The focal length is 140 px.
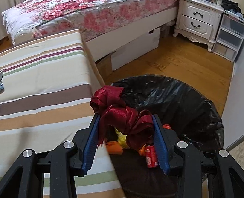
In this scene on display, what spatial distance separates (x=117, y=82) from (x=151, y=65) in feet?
3.29

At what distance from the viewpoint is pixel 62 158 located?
0.07 metres

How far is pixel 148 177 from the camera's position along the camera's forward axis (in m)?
0.24

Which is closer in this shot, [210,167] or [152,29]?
[210,167]

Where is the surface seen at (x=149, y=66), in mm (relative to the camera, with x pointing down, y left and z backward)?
(-291, -243, -1234)

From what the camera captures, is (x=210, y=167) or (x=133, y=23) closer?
(x=210, y=167)

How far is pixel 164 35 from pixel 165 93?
1.46m

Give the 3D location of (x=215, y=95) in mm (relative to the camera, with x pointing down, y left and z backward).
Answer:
(-6, -773, -992)

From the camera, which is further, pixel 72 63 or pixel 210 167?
pixel 72 63

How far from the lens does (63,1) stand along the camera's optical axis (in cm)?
68.6

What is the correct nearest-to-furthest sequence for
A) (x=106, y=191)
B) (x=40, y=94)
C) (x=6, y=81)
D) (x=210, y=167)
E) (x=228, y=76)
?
(x=210, y=167) < (x=106, y=191) < (x=40, y=94) < (x=6, y=81) < (x=228, y=76)

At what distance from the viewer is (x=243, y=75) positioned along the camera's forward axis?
28.66 inches

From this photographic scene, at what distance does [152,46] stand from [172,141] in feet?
4.69

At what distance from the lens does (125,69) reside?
1210 millimetres

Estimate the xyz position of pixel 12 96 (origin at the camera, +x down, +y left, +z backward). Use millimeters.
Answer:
(2, 207, -208)

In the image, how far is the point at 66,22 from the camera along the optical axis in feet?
1.90

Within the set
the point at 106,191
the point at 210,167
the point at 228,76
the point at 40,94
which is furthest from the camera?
the point at 228,76

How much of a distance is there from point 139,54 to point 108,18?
0.59 m

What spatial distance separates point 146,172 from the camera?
25.9 centimetres

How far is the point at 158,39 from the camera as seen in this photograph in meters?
1.37

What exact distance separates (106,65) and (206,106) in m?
0.88

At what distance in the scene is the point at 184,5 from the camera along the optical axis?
4.074 feet

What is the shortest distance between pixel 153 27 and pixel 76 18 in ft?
2.77
